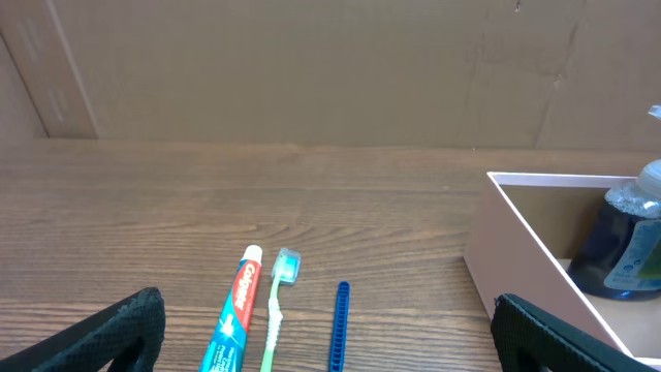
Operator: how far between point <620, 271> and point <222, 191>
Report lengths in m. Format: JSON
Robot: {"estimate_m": 0.451}
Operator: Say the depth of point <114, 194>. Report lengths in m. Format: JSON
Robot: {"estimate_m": 0.457}
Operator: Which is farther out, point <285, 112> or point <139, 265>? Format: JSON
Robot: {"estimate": "point <285, 112>"}
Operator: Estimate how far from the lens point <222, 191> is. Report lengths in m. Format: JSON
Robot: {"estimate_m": 0.471}
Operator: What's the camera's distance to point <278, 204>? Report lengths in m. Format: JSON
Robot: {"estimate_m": 0.445}
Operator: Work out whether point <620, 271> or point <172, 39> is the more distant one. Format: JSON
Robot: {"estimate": "point <172, 39>"}
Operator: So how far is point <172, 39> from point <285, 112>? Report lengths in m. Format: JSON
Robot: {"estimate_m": 0.207}
